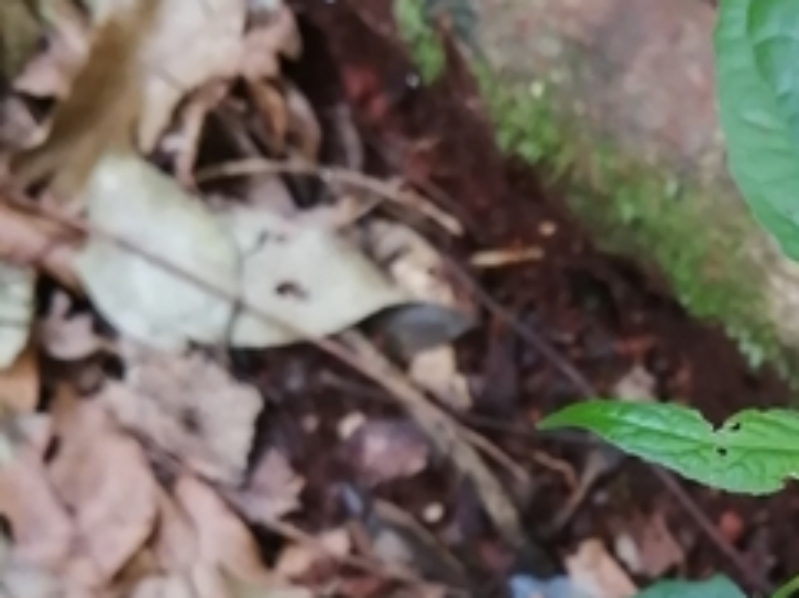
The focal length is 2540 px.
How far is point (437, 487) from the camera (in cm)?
42.5
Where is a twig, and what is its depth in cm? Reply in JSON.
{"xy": [338, 180], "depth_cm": 43.6}
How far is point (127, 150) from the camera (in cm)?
42.9
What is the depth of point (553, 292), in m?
0.43
